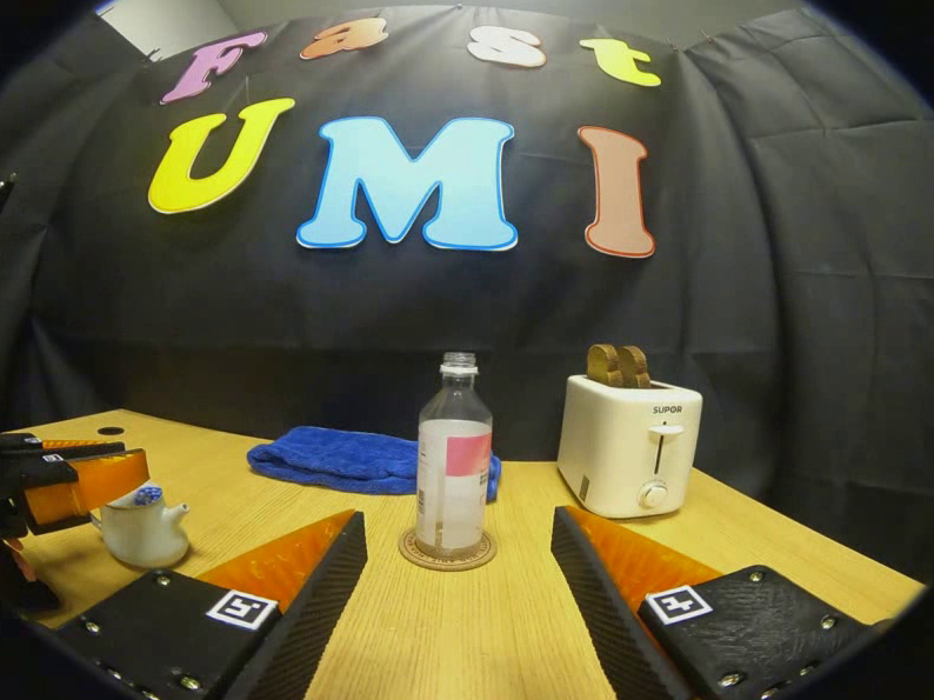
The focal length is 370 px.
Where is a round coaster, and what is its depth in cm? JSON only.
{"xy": [413, 553], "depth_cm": 28.6}
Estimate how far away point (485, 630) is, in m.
0.186
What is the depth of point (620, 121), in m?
0.580
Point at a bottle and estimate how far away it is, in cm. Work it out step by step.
Location: (455, 426)
Endpoints: (417, 454), (490, 457)
Span in the image = sqrt((490 - 417)^2 + (457 - 454)^2) = 73 px
Real span: about 5.6 cm
Depth = focal length * real span / span in the image = 370 * 5.6 / 73 = 28.4 cm
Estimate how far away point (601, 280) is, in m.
0.580
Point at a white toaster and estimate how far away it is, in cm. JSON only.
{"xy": [627, 441], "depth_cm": 33.6}
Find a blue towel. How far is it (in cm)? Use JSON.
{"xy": [355, 461], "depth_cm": 45.0}
